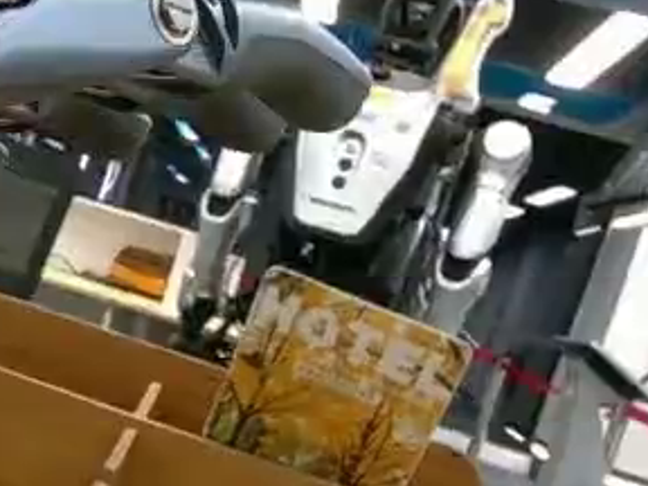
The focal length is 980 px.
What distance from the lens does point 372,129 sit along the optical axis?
2.408m

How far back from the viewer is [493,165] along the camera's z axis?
7.908 feet

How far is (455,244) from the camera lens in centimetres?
234.3

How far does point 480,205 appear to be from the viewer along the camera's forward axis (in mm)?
2380
